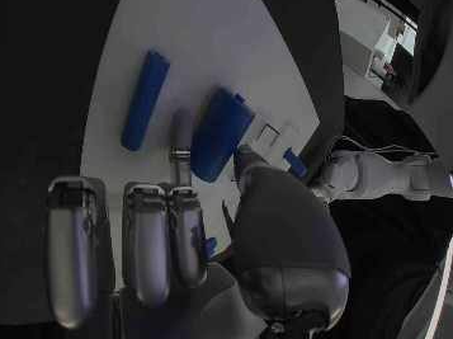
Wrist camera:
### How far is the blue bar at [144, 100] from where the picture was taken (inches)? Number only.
3.7

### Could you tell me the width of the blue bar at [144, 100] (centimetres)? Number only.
1.4

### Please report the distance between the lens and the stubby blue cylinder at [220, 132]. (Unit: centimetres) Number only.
12.7

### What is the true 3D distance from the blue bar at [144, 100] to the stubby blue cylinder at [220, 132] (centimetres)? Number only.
5.9

